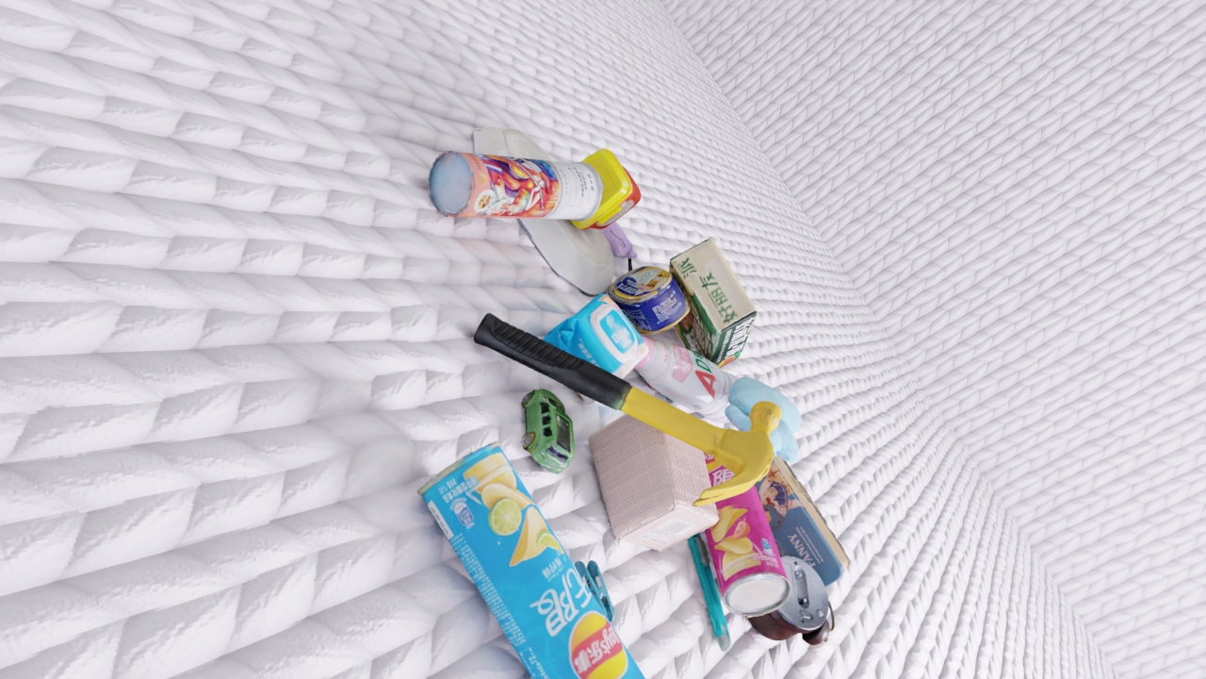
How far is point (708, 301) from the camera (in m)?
1.114
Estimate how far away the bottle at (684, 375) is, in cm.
109.2
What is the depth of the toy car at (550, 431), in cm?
80.1
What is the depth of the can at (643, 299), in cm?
107.8
